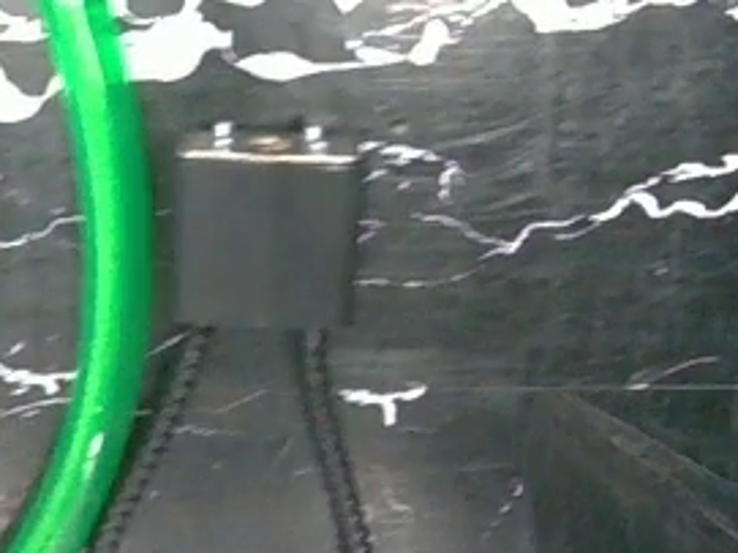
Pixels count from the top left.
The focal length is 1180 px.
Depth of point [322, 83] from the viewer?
214 mm

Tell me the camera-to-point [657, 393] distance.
247 mm

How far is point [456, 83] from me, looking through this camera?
220 mm

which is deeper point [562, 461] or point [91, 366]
point [91, 366]

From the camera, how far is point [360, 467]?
239 mm

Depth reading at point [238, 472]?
234 mm

